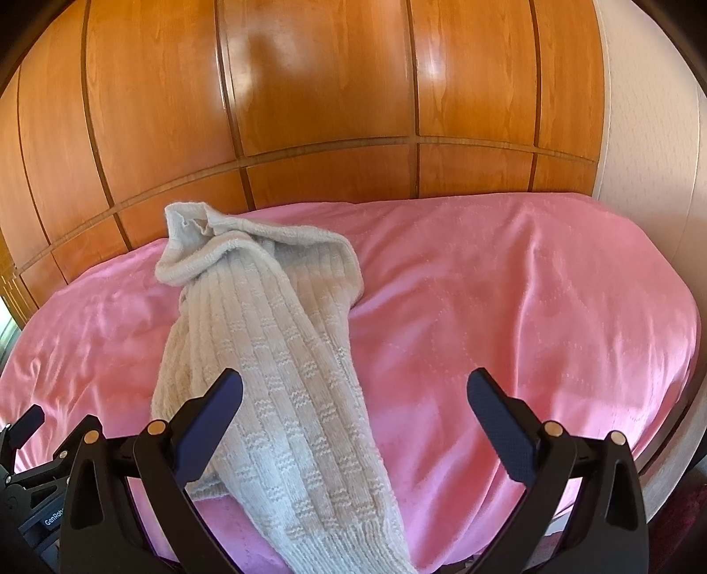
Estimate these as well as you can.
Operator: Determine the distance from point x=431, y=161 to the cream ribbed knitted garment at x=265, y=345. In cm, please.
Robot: About 60.4 centimeters
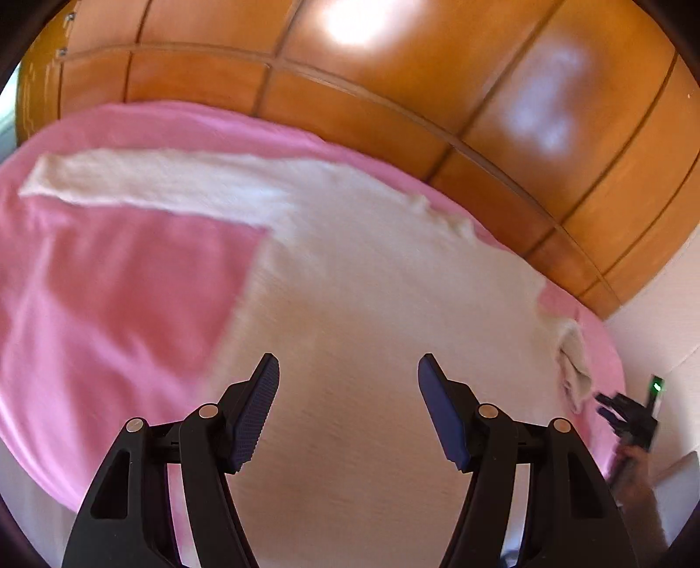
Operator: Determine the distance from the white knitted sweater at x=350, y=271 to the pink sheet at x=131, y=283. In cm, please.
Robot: About 20.7 centimeters
